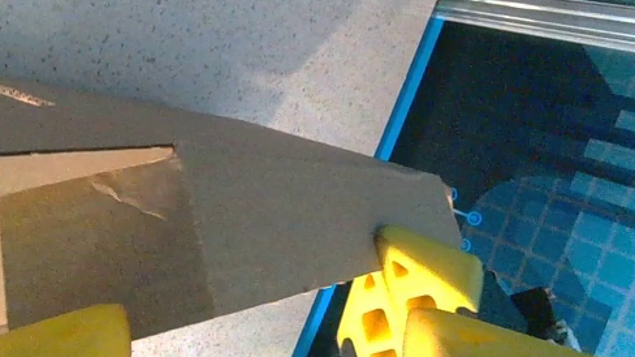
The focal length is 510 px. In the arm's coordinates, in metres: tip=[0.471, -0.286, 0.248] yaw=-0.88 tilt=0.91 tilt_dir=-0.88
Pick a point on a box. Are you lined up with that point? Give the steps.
Box: at (168, 219)
Going straight down, the gripper lands at: (196, 289)
Error right in the image: about 0.003 m
Error up in the image: about 0.010 m
Image right, in the arm's axes = (cos(yaw), sin(yaw)) = (cos(-0.88), sin(-0.88)) = (0.637, -0.771)
Image up, in the arm's axes = (-sin(yaw), cos(yaw)) = (0.771, 0.637)
Move = error right * image right + error up * image up = 0.003 * (0.637, -0.771) + 0.010 * (0.771, 0.637) = (0.010, 0.004) m
Goal = tip + move = (0.471, -0.286) + (0.010, 0.004) = (0.481, -0.282) m
Distance to move = sqrt(0.010^2 + 0.004^2) = 0.011 m
Lined up (within 0.02 m)? 0.011 < 0.02, so yes
